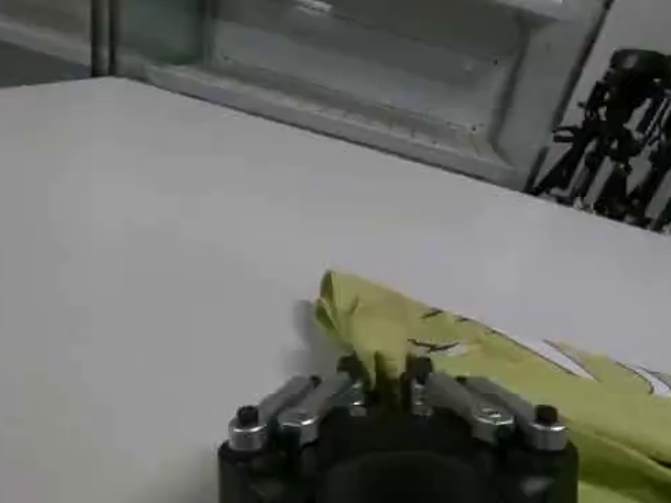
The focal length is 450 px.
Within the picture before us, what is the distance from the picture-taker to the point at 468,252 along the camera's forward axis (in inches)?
15.86

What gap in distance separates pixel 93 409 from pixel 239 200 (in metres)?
0.23

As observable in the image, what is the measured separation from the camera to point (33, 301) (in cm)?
21.9

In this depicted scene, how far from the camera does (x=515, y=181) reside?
1.02m

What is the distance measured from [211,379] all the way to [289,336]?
50 mm

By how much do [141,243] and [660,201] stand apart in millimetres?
1352

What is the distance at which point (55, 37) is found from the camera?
108.8 centimetres

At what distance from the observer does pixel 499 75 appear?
51.32 inches

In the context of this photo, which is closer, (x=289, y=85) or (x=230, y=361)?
(x=230, y=361)

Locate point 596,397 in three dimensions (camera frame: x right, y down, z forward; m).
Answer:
(0.140, 0.078, 0.234)

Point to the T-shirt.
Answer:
[504, 361]

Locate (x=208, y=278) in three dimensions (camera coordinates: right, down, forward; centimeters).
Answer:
(-7.5, 1.6, 27.1)

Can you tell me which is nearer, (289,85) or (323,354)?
(323,354)

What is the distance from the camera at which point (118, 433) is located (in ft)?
0.56

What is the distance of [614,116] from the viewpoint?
1.11 meters

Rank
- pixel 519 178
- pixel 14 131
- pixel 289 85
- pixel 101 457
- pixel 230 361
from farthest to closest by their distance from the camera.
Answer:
1. pixel 289 85
2. pixel 519 178
3. pixel 14 131
4. pixel 230 361
5. pixel 101 457

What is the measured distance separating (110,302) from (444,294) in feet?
0.70

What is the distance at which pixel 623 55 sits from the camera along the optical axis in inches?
44.79
